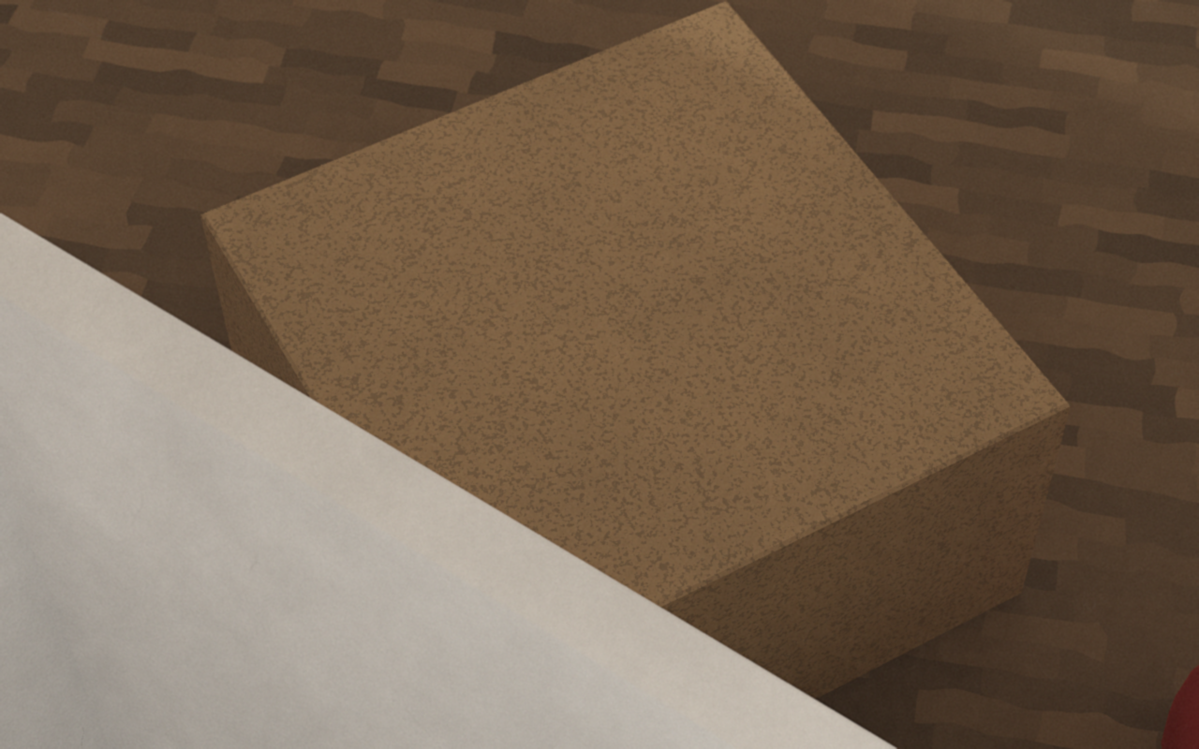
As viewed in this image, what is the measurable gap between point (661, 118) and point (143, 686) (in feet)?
0.647

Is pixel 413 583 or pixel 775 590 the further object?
pixel 775 590

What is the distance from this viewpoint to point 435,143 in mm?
545

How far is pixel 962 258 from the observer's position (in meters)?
0.625

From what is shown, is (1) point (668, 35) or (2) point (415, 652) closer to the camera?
(2) point (415, 652)

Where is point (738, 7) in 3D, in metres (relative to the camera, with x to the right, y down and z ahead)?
(0.042, -0.110, 0.685)

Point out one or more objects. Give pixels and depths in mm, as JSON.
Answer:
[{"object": "box", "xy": [668, 347], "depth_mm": 508}]

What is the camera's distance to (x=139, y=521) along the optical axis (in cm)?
36.9

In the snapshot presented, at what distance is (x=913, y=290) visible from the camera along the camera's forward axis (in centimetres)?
51.7

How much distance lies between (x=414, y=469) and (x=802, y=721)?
0.065m

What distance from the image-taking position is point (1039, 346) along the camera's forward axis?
60.7 cm

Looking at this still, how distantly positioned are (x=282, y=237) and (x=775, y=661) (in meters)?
0.149

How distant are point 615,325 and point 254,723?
0.475 feet

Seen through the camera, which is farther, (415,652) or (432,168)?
(432,168)

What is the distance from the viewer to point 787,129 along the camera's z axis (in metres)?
0.547

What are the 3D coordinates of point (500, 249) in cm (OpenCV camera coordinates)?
(-2.3, -2.9, 52.5)

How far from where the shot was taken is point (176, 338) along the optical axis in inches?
13.09

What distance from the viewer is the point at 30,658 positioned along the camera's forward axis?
43.1cm
